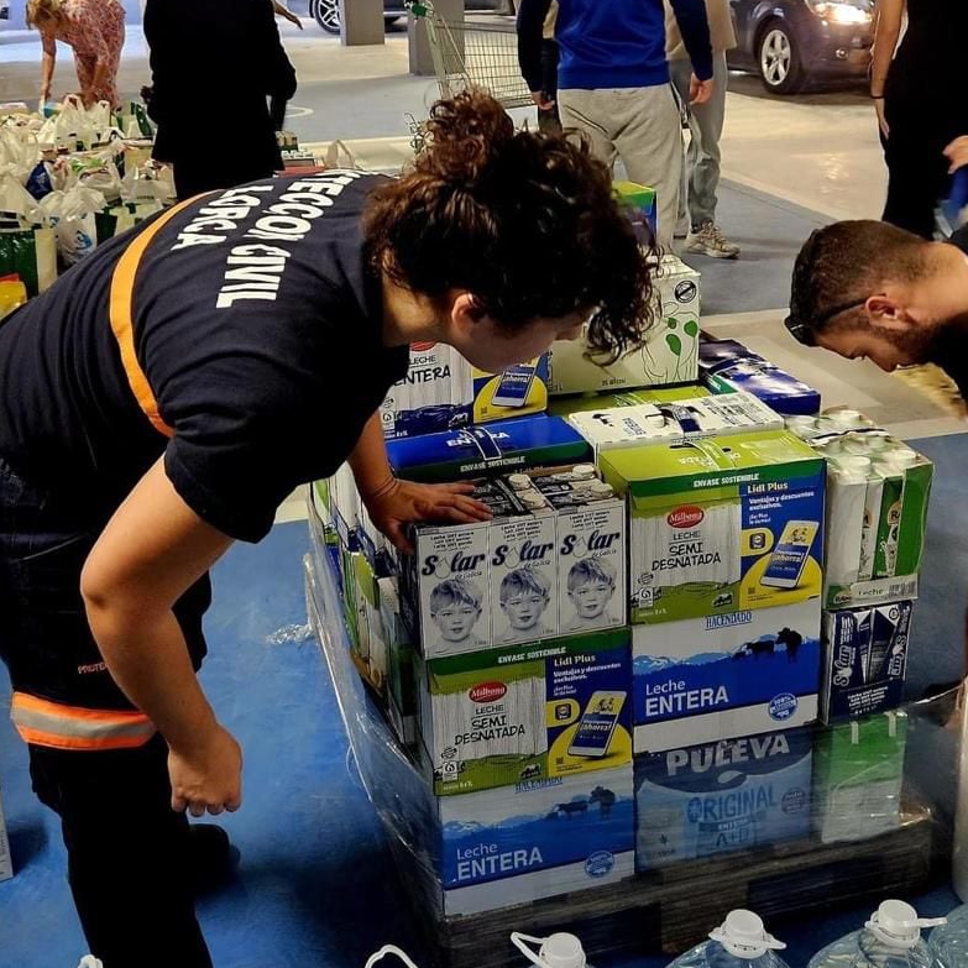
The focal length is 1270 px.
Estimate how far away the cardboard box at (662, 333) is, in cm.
241.4
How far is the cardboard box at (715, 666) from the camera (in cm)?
191.1
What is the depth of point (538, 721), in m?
1.822
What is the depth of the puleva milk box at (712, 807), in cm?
193.8
